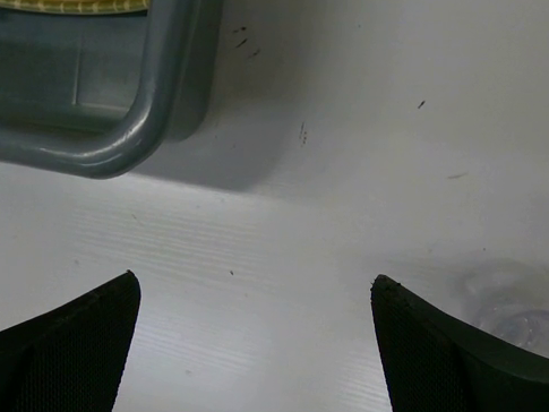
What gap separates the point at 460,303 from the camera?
0.336 metres

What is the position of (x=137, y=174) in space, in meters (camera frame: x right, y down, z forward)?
(-0.118, -0.026, 0.382)

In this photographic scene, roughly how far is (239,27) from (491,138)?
21.3cm

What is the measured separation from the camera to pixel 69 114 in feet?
1.250

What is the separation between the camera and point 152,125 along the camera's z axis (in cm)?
22.6

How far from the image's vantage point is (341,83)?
34.9 centimetres

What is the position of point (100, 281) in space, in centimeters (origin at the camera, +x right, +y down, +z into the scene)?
(-15.6, 6.7, 39.2)

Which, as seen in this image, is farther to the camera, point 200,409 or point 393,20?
point 200,409

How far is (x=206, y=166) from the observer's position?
0.370 m

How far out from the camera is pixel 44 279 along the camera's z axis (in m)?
0.402

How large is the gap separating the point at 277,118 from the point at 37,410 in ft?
0.985

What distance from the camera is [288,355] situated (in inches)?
14.27

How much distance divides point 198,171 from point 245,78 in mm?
84

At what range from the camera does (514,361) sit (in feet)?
0.251

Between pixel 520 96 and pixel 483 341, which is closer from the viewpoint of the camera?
pixel 483 341

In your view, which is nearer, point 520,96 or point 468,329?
point 468,329

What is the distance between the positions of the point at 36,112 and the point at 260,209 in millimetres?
215
